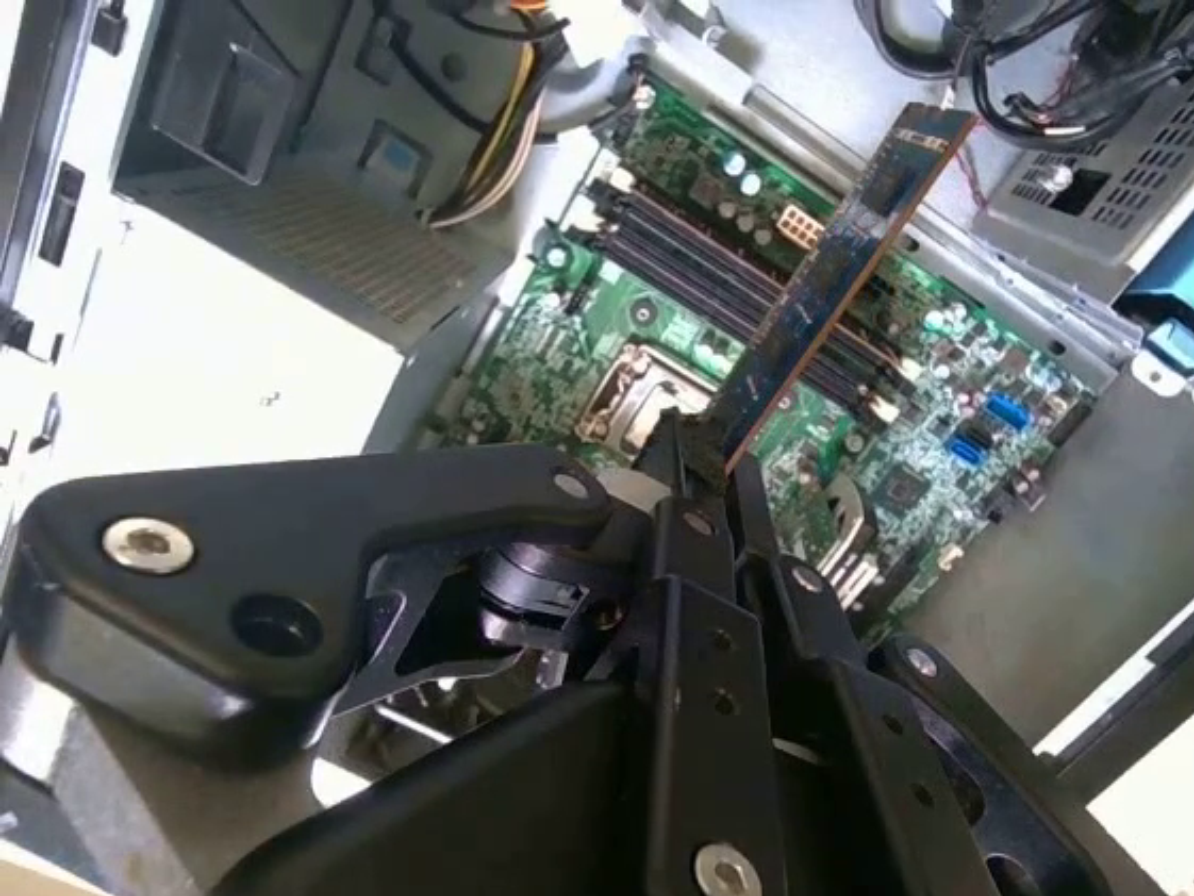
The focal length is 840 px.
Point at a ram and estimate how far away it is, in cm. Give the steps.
Pixel: (843, 256)
Opposite edges: (721, 433), (942, 112)
Apparent size = sqrt((942 - 721)^2 + (433 - 112)^2) = 390 px
Actual size: about 6.7 cm
Distance = focal length * actual size / apparent size = 840 * 6.7 / 390 = 14.4 cm
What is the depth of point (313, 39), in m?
0.318
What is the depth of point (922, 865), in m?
0.072
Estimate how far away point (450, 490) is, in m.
0.096
